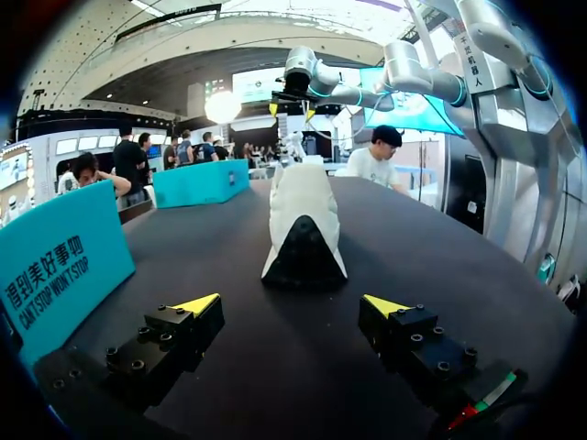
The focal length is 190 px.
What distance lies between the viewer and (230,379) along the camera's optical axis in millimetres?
96

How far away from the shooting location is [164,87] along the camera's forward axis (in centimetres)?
441.0

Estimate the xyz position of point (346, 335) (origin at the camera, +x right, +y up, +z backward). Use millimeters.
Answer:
(43, -88, -133)

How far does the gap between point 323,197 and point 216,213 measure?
40.0 cm

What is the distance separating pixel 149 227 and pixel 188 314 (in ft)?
1.54

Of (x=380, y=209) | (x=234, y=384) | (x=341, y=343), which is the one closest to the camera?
(x=234, y=384)

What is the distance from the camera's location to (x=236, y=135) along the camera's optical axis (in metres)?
6.03

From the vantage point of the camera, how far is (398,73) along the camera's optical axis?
387 mm

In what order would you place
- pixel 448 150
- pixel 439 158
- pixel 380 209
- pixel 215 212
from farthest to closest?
pixel 439 158, pixel 448 150, pixel 215 212, pixel 380 209

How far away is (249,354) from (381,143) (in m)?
1.54

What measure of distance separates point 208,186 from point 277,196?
0.49m

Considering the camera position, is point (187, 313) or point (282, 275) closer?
point (187, 313)

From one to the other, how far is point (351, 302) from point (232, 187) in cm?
62.6

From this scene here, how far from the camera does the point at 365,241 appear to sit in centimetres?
29.4

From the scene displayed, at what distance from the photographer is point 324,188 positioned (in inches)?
6.75

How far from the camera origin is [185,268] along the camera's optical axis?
0.23m

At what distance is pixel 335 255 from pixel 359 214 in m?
0.26

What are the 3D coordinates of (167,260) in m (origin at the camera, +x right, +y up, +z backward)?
(-0.193, -0.056, -0.253)

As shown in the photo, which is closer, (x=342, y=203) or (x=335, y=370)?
(x=335, y=370)

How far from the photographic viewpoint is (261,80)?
5287 millimetres

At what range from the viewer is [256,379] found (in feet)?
0.32

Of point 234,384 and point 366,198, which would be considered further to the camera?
point 366,198

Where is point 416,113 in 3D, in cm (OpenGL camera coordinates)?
(112.2, 100.0, -126.5)
